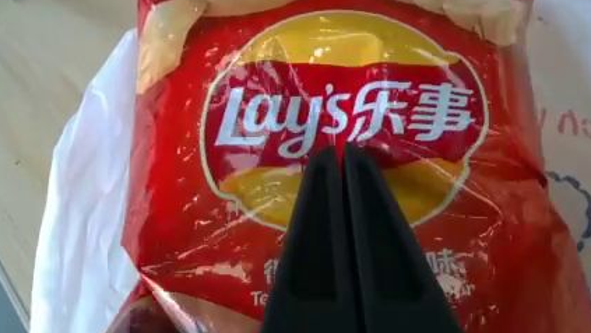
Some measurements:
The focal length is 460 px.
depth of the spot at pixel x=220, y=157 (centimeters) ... 12.6
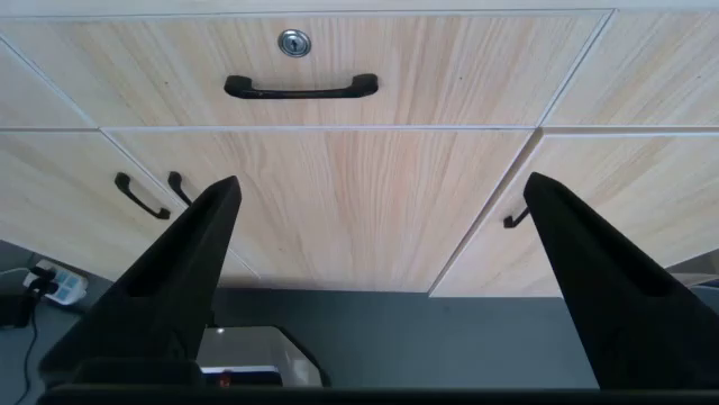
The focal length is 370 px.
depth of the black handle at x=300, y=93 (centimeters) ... 29.9
